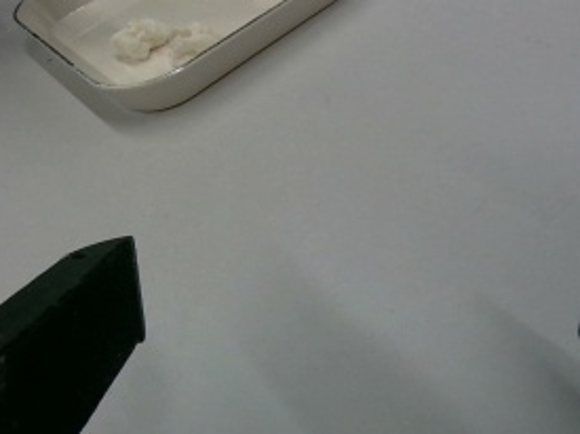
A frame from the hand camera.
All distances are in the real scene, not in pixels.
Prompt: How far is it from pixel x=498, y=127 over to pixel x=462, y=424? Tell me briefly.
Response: My estimate is 10.1 cm.

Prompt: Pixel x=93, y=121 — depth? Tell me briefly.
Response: Looks like 20.8 cm.

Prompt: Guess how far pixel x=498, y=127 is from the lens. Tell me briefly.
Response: About 15.5 cm.

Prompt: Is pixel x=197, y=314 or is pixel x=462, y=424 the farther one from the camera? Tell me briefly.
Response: That would be pixel x=197, y=314.

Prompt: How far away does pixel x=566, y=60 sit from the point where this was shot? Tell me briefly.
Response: Pixel x=566, y=60 sits about 16.9 cm away.

